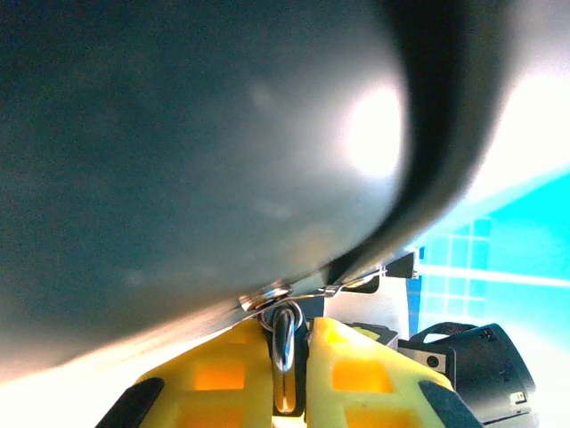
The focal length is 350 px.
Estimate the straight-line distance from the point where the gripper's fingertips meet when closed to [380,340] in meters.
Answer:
0.08

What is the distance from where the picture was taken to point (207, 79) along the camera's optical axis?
42 millimetres

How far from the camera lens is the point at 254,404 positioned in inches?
2.22

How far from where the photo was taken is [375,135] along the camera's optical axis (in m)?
0.05

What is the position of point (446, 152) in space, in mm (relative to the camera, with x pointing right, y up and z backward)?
(27, 10, -57)

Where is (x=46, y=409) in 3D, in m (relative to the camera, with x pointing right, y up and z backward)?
(-0.096, -0.079, -0.138)

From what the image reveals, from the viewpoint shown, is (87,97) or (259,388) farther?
(259,388)

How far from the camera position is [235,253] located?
61mm

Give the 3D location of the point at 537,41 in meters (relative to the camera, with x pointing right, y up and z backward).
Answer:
(0.033, 0.023, -0.045)

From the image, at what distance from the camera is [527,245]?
1.970 ft

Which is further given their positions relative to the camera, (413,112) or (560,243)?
(560,243)

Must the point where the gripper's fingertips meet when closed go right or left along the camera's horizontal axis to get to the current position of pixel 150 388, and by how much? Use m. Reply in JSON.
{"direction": "left", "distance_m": 0.025}

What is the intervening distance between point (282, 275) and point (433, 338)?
22.7 centimetres

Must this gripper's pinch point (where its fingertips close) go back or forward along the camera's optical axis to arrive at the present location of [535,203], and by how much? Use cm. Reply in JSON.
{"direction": "forward", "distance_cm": 50.7}

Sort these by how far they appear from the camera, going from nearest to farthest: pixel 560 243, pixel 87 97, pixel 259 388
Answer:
1. pixel 87 97
2. pixel 259 388
3. pixel 560 243

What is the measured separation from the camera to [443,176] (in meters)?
0.06

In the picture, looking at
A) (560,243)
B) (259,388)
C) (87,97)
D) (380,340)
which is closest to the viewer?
(87,97)

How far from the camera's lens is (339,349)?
0.07 metres

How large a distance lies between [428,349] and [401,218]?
15.2cm

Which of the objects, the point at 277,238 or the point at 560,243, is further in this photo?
the point at 560,243

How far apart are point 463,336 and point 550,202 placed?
19.85 inches

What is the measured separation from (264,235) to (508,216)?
67.6 cm

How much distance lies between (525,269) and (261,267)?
68.8cm

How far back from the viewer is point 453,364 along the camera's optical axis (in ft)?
0.59

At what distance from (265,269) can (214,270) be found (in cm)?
1.1

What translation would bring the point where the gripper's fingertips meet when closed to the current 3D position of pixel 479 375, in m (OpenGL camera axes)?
(0.123, -0.069, -0.126)

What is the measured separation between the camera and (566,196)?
0.59 metres
